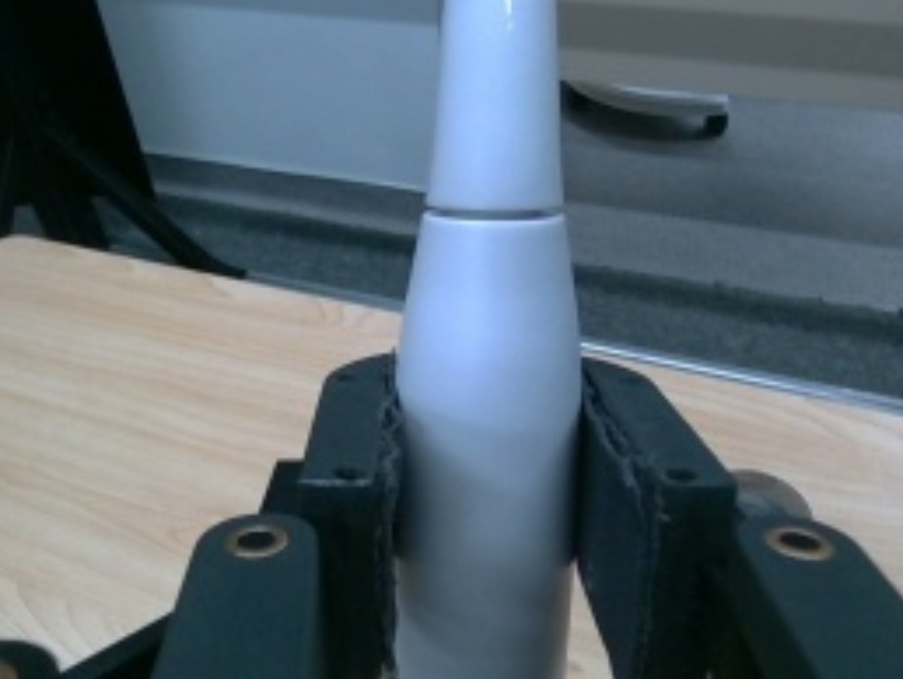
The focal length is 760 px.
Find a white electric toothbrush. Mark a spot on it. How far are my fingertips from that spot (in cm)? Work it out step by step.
Where the fingertips would meet: at (475, 414), depth ≈ 11.2 cm
White electric toothbrush: at (488, 460), depth ≈ 8.7 cm
Ahead = object depth − fingertip depth = 8.7 − 11.2 = -2.5 cm
Right of the fingertips ≈ -0.1 cm
Down from the fingertips ≈ 0.4 cm
Distance = √(ahead² + right² + down²) = √((-2.5)² + (-0.1)² + 0.4²) = 2.5 cm
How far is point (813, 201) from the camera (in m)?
1.457
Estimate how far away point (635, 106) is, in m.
1.629
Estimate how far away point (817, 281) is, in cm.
129.8
